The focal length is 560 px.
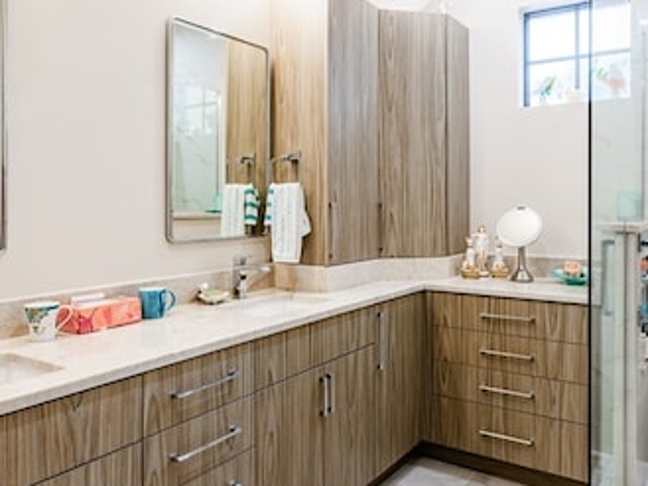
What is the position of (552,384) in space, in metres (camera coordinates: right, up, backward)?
(1.02, -0.62, -2.50)

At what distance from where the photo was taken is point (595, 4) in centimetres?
186

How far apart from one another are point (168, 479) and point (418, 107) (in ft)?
7.16

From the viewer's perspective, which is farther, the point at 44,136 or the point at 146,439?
the point at 44,136

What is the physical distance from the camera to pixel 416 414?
280 centimetres

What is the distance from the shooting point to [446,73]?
304 centimetres

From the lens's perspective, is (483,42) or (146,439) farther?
(483,42)

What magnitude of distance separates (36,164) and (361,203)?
4.96ft

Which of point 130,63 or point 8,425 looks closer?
point 8,425

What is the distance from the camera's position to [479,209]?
10.7 feet

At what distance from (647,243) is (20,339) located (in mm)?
2552

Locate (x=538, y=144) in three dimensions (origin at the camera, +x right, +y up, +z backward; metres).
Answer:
(1.20, 0.55, -3.04)

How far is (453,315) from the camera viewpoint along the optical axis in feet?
9.09

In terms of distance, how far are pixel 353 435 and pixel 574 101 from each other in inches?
81.2

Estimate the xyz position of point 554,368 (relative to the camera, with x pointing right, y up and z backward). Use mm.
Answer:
(1028, -553, -2488)

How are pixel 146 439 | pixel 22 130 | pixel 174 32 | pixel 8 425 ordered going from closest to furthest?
pixel 8 425 → pixel 146 439 → pixel 22 130 → pixel 174 32

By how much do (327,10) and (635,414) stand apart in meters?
2.28

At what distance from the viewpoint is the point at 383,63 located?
2.96 m

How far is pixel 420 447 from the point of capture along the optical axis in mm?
2997

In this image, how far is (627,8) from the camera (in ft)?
8.43

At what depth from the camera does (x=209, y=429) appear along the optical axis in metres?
1.72

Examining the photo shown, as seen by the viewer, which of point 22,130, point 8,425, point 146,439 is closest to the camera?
point 8,425

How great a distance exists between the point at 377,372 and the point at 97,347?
48.4 inches
